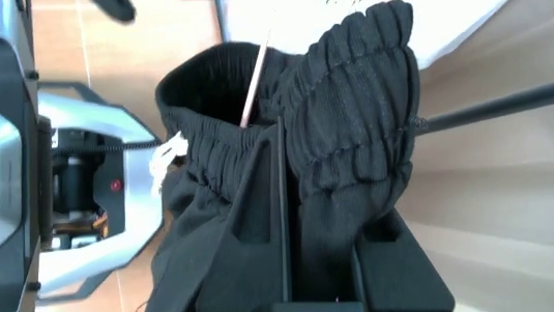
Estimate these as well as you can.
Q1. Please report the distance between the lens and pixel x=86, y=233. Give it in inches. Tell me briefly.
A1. The camera is 36.3 inches from pixel x=86, y=233.

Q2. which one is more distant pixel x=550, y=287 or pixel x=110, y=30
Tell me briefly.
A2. The more distant is pixel x=110, y=30.

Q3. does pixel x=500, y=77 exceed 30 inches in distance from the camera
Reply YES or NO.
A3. NO

